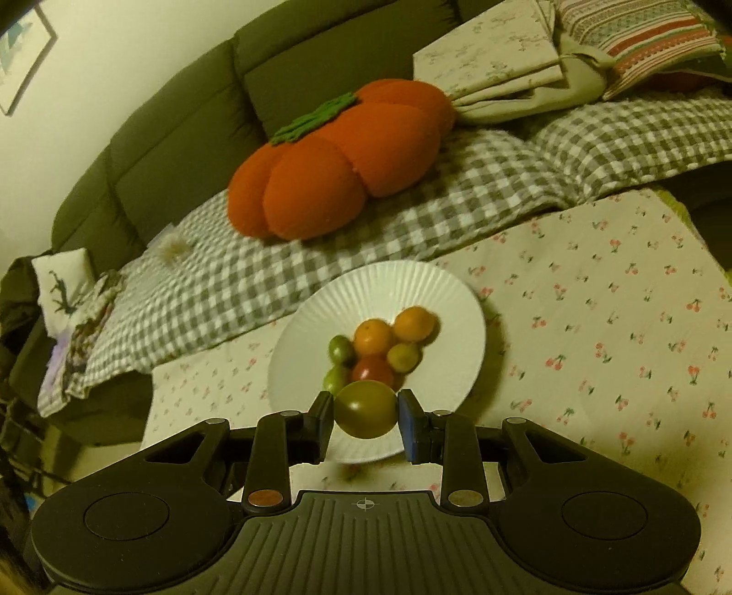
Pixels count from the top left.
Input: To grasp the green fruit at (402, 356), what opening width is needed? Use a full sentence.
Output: A grasp on the green fruit at (402, 356) requires a jaw opening of about 29 mm.
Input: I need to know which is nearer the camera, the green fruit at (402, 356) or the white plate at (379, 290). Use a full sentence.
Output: Of the two, the green fruit at (402, 356) and the white plate at (379, 290), the one nearest the camera is the green fruit.
